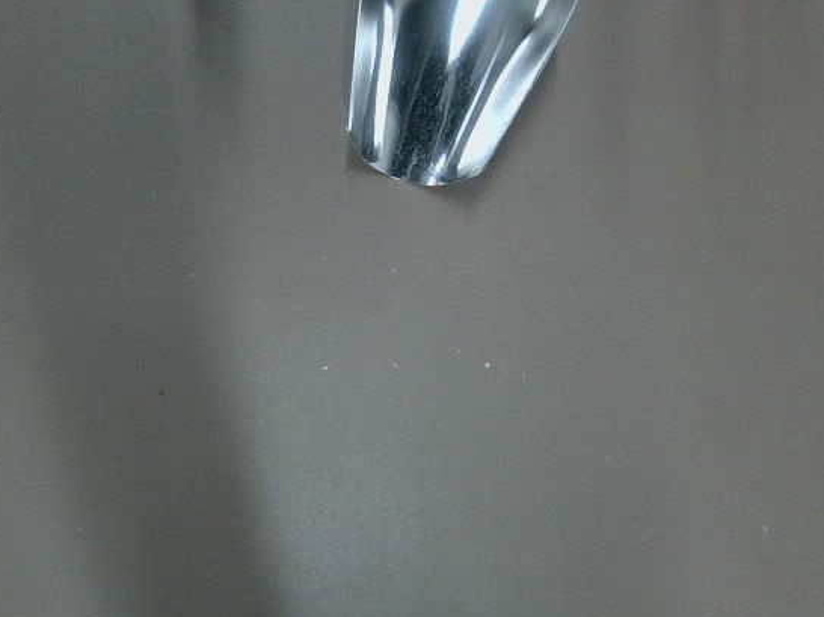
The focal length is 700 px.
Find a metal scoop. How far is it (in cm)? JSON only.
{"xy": [465, 36], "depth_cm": 32.5}
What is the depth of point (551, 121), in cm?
35.3
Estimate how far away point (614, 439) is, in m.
0.366
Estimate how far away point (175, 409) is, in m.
0.353
